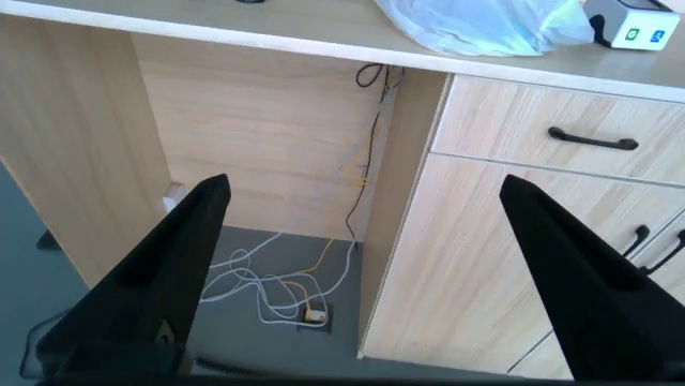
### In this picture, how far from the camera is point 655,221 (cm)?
I'd estimate 62.8 cm.

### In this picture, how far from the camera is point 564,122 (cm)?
I'd estimate 49.9 cm.

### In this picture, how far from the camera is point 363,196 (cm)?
I'd estimate 125.0 cm.

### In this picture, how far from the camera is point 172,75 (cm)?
I'd estimate 97.5 cm.

